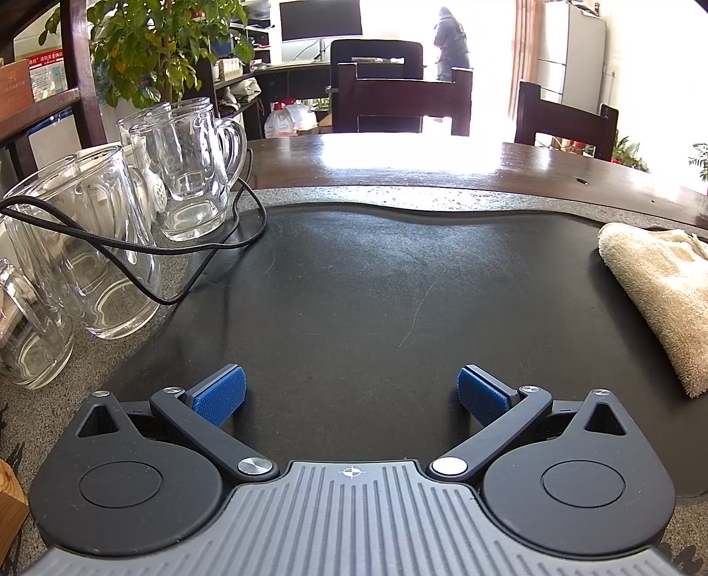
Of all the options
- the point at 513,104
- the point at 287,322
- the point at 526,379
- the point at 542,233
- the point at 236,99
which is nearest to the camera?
the point at 526,379

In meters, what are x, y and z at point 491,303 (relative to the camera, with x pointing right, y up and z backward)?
(0.086, -0.007, -0.190)

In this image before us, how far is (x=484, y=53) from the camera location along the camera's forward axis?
2569mm

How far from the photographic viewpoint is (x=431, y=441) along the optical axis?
0.421 feet

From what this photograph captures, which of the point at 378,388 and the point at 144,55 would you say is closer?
the point at 378,388

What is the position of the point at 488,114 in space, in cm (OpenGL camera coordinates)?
(146.9, 191.7, -298.2)

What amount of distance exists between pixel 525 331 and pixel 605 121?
108.1cm

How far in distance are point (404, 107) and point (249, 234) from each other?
2.578 ft

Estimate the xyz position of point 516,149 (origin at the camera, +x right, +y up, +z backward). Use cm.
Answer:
(25.1, 21.8, -42.6)

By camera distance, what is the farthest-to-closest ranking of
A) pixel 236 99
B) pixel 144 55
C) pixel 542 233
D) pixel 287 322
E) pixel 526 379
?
pixel 236 99, pixel 144 55, pixel 542 233, pixel 287 322, pixel 526 379

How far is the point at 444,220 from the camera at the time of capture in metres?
0.262

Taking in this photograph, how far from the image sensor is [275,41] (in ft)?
6.511

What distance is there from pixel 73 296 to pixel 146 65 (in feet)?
3.589

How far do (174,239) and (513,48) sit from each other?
149.40 inches

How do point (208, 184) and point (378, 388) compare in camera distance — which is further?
point (208, 184)

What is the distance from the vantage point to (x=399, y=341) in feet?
0.561

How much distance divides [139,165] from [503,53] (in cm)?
376.6

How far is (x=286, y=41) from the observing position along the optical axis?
1884mm

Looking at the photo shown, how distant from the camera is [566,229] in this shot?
258 mm

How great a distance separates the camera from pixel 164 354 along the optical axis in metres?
0.161

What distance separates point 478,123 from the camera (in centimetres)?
297.5

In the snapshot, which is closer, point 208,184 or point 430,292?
point 430,292

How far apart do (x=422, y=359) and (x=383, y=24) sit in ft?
9.285
